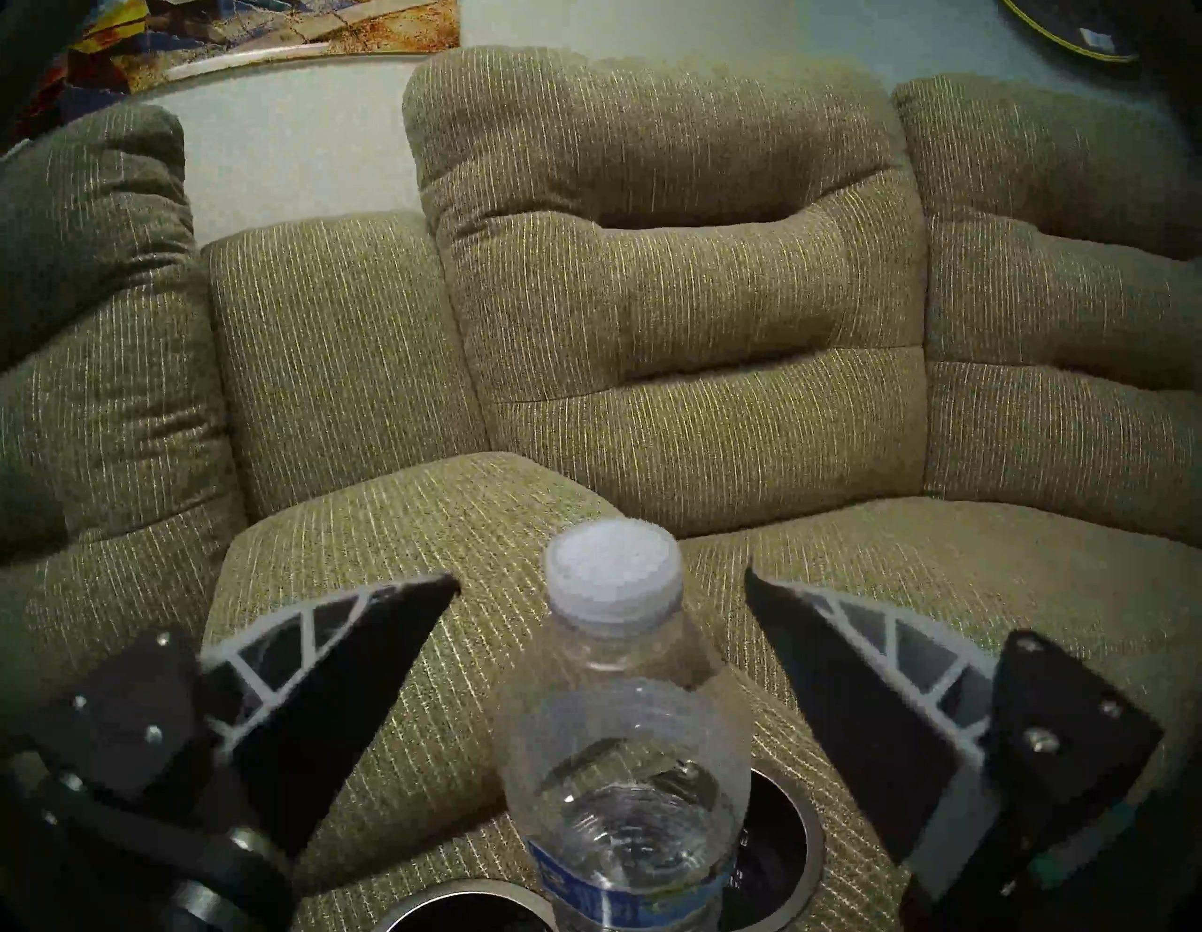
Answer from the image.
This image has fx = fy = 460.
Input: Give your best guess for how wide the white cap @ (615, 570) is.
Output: I'd estimate 3 cm.
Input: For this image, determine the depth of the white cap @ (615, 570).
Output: Maybe 9 cm.
